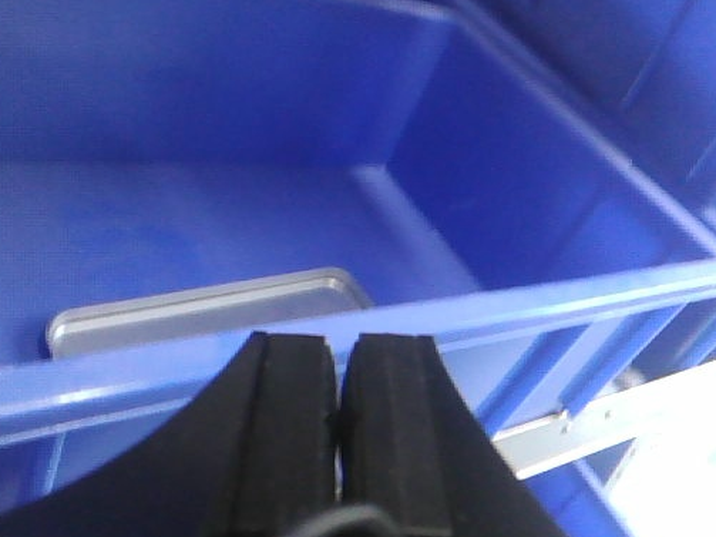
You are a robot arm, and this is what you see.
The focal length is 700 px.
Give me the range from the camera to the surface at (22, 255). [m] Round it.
0.46
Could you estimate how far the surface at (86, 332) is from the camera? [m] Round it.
0.43
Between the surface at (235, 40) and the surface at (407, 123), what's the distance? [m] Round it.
0.21
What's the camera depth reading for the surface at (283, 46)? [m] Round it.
0.55
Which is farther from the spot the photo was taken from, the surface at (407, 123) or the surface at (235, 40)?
surface at (407, 123)
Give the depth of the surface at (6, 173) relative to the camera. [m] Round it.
0.50
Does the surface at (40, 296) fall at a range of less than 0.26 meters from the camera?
No
